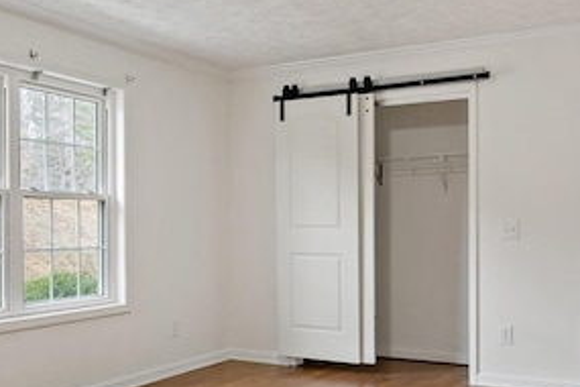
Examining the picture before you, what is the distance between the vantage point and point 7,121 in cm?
438

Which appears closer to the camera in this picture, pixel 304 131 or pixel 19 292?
pixel 19 292

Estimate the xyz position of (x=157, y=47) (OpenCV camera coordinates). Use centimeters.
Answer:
(-99, -108, 546)

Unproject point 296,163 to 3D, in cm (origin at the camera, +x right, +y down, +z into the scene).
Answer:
(5, -23, 595)

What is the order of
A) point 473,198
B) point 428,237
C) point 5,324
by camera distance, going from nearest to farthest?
point 5,324
point 473,198
point 428,237

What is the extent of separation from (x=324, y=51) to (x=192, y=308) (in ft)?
7.62

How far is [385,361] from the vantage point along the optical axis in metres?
6.13

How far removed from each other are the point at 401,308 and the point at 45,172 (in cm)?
329

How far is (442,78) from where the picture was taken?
5365 mm

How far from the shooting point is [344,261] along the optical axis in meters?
5.72

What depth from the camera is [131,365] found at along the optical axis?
515 centimetres

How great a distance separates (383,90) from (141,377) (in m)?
2.86

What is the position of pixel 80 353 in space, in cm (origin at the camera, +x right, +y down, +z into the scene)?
(-142, 108, 472)

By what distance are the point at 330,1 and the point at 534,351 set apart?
9.03 ft

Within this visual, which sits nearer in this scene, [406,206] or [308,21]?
[308,21]

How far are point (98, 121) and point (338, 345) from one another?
2.54 m

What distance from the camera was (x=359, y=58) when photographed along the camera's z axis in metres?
5.75

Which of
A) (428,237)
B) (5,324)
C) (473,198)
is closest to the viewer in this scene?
(5,324)

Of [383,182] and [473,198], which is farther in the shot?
[383,182]

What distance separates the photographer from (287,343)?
592 cm

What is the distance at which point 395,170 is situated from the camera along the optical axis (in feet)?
21.2

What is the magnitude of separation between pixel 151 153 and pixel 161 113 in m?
0.35

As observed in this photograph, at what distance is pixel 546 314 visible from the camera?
4922mm
